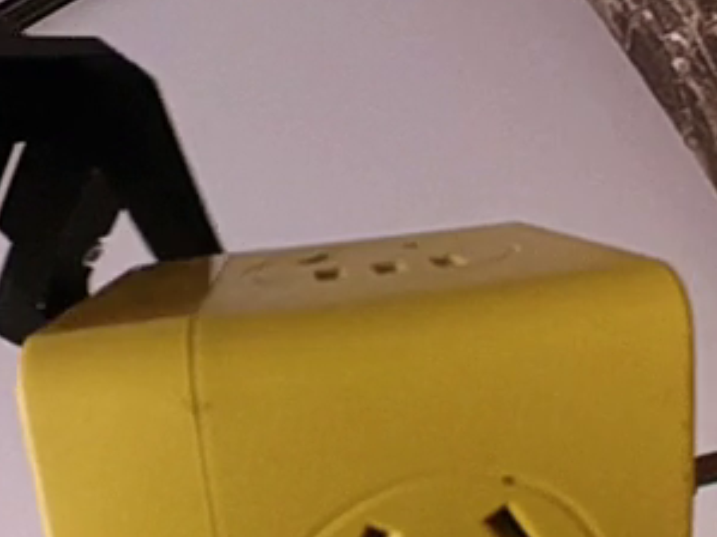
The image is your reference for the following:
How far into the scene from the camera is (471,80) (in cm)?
72.5

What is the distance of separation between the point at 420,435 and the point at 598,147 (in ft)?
2.16

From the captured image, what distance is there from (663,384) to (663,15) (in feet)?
1.83

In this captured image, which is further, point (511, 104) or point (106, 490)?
point (511, 104)

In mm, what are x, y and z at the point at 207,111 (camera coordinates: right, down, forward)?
(-145, -150, 769)

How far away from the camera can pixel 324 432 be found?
0.220 ft

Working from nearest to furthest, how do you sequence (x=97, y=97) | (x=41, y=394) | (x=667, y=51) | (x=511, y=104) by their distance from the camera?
(x=41, y=394) < (x=97, y=97) < (x=667, y=51) < (x=511, y=104)

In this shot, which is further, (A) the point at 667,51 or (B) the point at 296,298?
(A) the point at 667,51

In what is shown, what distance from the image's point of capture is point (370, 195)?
28.15 inches

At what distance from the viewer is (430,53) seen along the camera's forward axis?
73.9 cm

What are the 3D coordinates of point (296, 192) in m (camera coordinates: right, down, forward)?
(-0.055, -0.067, 0.729)

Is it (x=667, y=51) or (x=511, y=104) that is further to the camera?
(x=511, y=104)

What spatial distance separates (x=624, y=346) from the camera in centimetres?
6.8

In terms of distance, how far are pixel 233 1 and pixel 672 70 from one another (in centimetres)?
44.2

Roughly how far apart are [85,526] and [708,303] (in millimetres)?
645

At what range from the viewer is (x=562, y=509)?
0.07 m

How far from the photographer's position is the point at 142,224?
15.1cm

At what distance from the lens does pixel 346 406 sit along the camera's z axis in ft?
0.22

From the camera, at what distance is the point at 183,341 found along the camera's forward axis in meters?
0.07

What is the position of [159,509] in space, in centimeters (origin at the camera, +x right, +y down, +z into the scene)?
(-1.7, 2.1, 6.7)

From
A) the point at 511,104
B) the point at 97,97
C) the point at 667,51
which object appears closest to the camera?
the point at 97,97

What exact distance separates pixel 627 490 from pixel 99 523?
0.152 ft

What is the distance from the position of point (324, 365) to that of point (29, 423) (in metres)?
0.03
